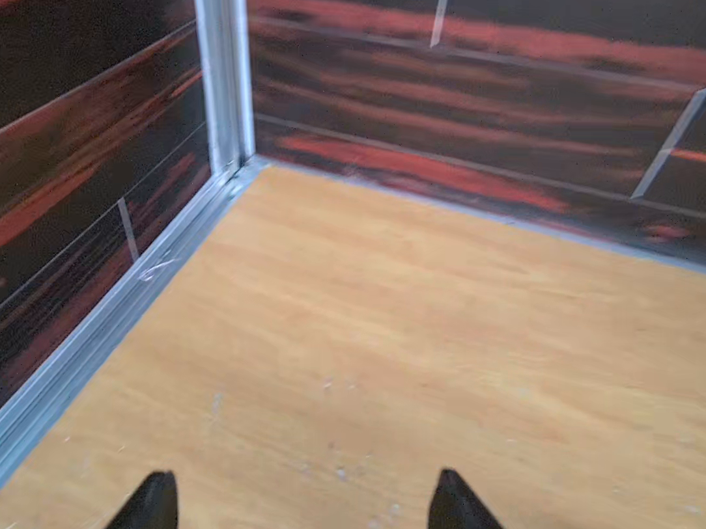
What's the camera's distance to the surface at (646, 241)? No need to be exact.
About 51 centimetres
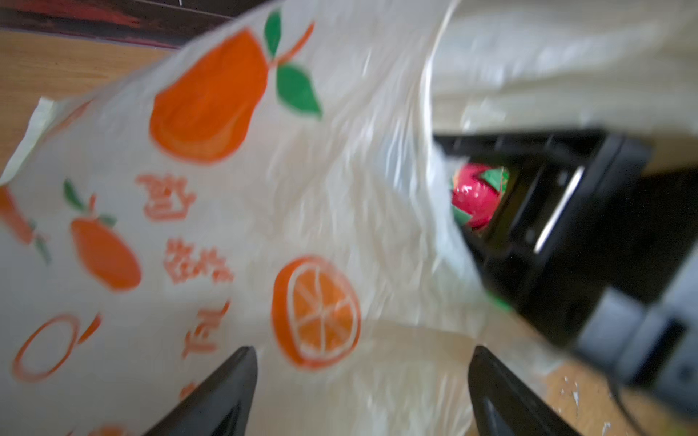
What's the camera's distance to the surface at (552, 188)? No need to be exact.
About 9 centimetres
